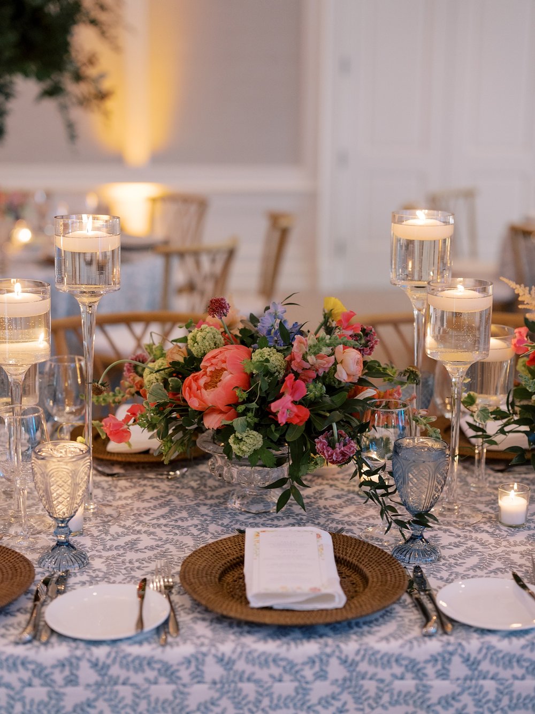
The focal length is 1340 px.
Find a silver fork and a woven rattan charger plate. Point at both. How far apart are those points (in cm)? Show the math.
Silver fork: at (167, 591), depth ≈ 192.2 cm
Woven rattan charger plate: at (352, 565), depth ≈ 199.9 cm
Gap in the image plane ≈ 27.1 cm
Depth gap = 199.9 - 192.2 = 7.7 cm
Distance = √(gap in the image plane² + depth gap²) = √(27.1² + 7.7²) = 28.2 cm
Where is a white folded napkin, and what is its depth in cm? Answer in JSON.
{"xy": [291, 569], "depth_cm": 192.7}
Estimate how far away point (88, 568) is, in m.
2.017
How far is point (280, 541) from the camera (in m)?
2.007
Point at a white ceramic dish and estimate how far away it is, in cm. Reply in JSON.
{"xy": [105, 612], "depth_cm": 187.0}
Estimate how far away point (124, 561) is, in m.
2.042
